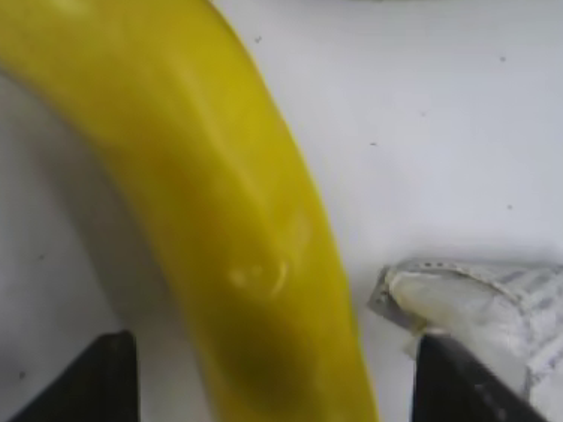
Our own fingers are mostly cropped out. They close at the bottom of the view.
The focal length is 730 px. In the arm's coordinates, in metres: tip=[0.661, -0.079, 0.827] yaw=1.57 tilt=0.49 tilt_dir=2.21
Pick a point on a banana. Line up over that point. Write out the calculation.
Banana: pixel (229, 247)
Where the gripper would land: (236, 373)
Error right in the image ≈ -0.002 m
Error up in the image ≈ 0.024 m
Image right, in the arm's axes = (cos(yaw), sin(yaw)) = (cos(1.57), sin(1.57)) = (0.001, 1.000)
Image up, in the arm's axes = (-sin(yaw), cos(yaw)) = (-1.000, 0.001)
Move = error right · image right + error up · image up = -0.002 · (0.001, 1.000) + 0.024 · (-1.000, 0.001) = (-0.024, -0.002) m
Target = tip + move = (0.661, -0.079) + (-0.024, -0.002) = (0.637, -0.081) m
Distance to move = √((-0.024)² + (-0.002)²) = 0.024 m
Lined up already (within 0.02 m)? 0.024 ≥ 0.02, so no
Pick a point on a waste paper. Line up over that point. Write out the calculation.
Waste paper: pixel (515, 309)
Where the gripper would land: (236, 373)
Error right in the image ≈ 0.058 m
Error up in the image ≈ 0.009 m
Image right, in the arm's axes = (cos(yaw), sin(yaw)) = (cos(1.57), sin(1.57)) = (0.001, 1.000)
Image up, in the arm's axes = (-sin(yaw), cos(yaw)) = (-1.000, 0.001)
Move = error right · image right + error up · image up = 0.058 · (0.001, 1.000) + 0.009 · (-1.000, 0.001) = (-0.009, 0.058) m
Target = tip + move = (0.661, -0.079) + (-0.009, 0.058) = (0.652, -0.021) m
Distance to move = √((-0.009)² + 0.058²) = 0.059 m
Lined up already (within 0.02 m)? 0.059 ≥ 0.02, so no
